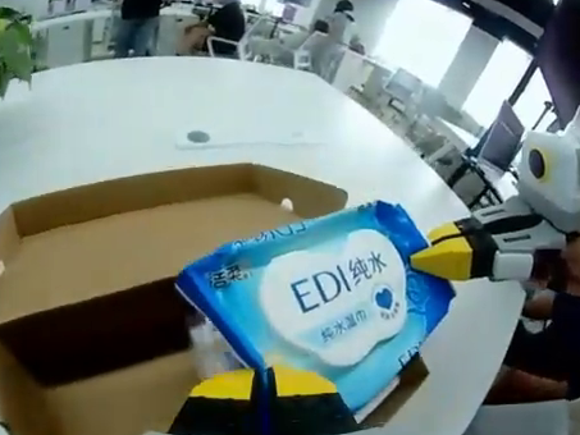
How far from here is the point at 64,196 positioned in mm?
205

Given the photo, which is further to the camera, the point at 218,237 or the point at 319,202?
the point at 319,202

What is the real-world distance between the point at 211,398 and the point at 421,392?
29.6cm

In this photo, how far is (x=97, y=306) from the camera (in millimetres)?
130

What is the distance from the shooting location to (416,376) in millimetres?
175

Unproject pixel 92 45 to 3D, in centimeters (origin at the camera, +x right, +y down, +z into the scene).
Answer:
(-211.9, -206.1, 198.0)

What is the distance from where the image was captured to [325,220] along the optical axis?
16.9 centimetres

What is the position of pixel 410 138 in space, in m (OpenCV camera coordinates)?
(1.204, -0.803, 2.443)

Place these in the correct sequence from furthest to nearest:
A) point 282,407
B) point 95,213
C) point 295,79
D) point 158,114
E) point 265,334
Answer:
point 295,79 → point 158,114 → point 95,213 → point 265,334 → point 282,407

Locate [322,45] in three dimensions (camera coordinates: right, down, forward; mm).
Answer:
(435, -2120, 2830)

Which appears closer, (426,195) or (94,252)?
(94,252)

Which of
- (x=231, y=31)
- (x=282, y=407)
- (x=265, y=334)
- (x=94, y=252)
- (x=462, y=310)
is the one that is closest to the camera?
(x=282, y=407)

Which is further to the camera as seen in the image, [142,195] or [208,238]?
[142,195]

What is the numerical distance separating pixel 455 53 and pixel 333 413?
542.9cm

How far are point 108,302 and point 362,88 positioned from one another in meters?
5.11

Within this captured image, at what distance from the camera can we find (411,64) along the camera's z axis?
158.71 inches

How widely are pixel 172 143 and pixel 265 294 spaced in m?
0.36

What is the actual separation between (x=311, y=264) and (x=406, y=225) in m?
0.09

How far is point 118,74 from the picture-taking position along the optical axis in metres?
0.55

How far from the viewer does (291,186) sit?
0.964ft

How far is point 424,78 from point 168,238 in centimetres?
524.1

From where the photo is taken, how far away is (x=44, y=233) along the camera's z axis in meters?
0.19

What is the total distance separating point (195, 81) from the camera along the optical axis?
623 mm
